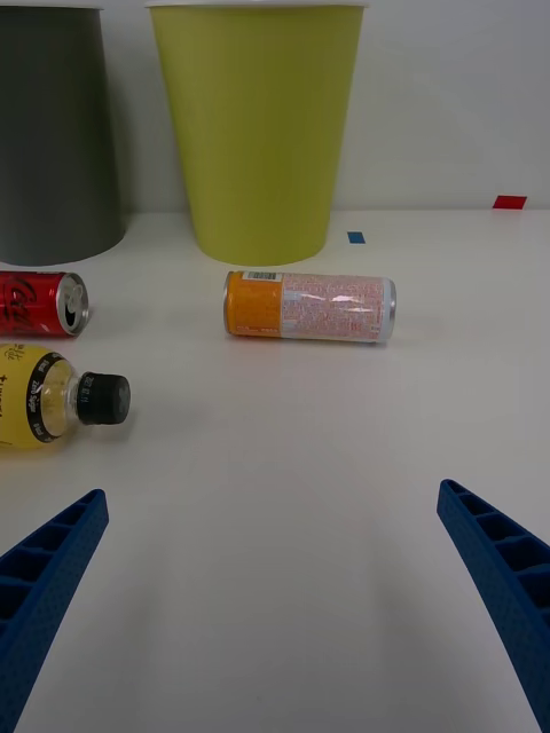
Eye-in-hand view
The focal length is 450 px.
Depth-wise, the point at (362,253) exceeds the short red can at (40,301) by 173 mm.
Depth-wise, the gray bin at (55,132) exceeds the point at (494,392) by 105 mm.
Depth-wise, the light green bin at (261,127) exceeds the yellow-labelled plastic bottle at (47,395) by 150 mm.
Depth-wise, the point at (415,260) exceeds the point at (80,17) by 103 mm.
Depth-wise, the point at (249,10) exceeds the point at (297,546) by 111 mm.
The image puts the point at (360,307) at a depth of 344 mm.
